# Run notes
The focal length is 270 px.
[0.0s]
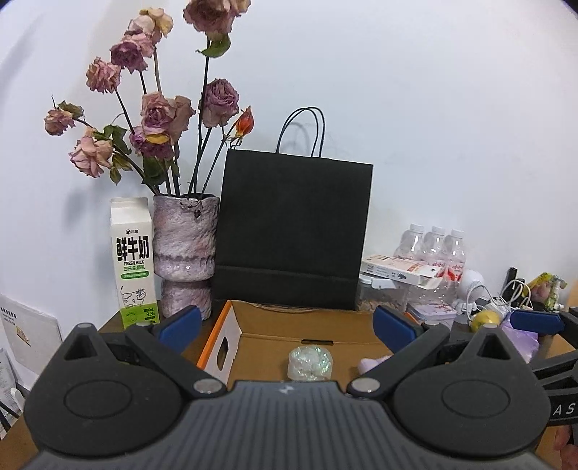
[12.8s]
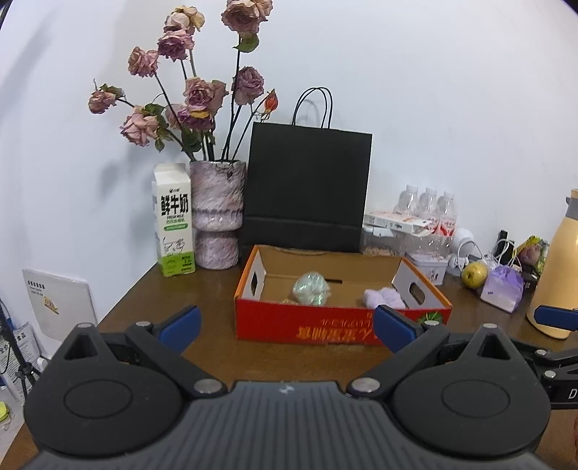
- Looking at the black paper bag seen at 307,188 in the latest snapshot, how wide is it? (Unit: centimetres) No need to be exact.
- 25 centimeters
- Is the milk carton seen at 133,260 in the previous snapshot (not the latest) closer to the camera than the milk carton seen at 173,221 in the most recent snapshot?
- Yep
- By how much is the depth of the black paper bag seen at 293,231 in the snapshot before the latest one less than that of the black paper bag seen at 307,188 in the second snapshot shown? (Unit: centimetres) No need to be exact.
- 10 centimeters
